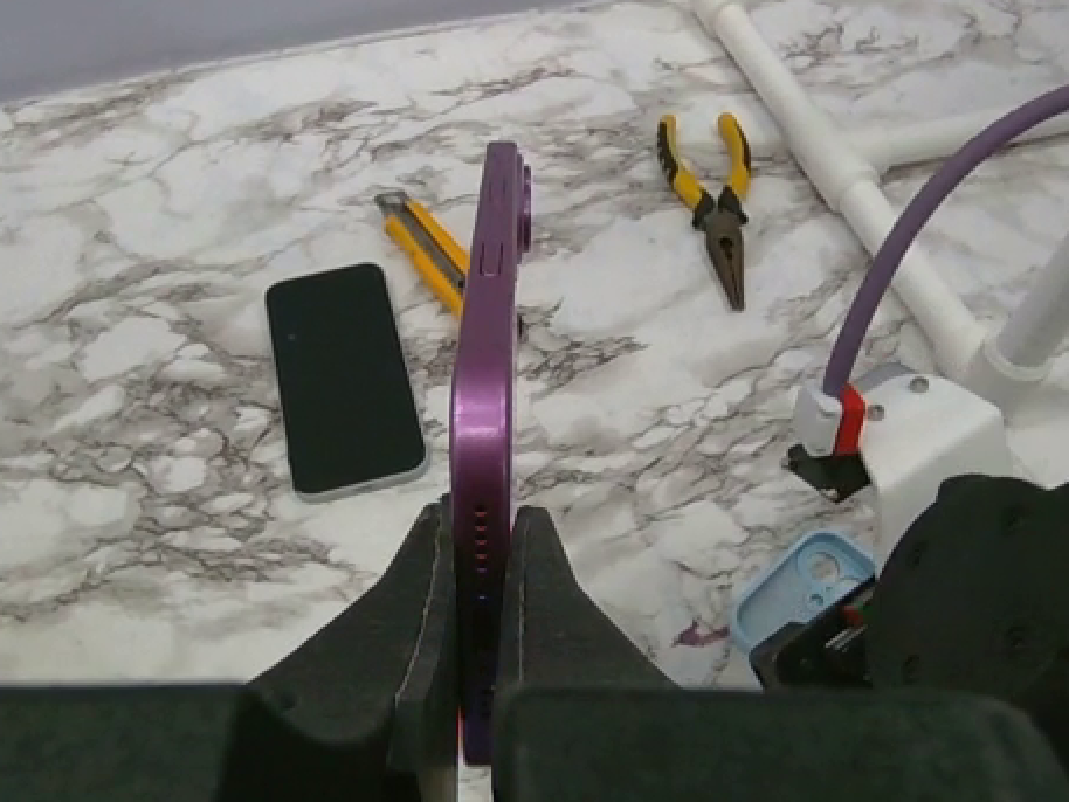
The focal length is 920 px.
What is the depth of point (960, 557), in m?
0.200
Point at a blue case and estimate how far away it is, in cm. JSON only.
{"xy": [824, 564], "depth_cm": 44.0}
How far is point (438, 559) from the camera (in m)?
0.117
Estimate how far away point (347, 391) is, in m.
0.492
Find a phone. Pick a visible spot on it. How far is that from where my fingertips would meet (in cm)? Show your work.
Where the fingertips would meet: pixel (492, 527), depth ~ 14.9 cm
Phone: pixel (352, 424), depth ~ 48.1 cm
Ahead = object depth - fingertip depth = 48.1 - 14.9 = 33.2 cm
Right of the fingertips ~ -8.8 cm
Down from the fingertips ~ -1.2 cm
Straight-line distance = sqrt(ahead**2 + right**2 + down**2) = sqrt(33.2**2 + (-8.8)**2 + (-1.2)**2) = 34.4 cm
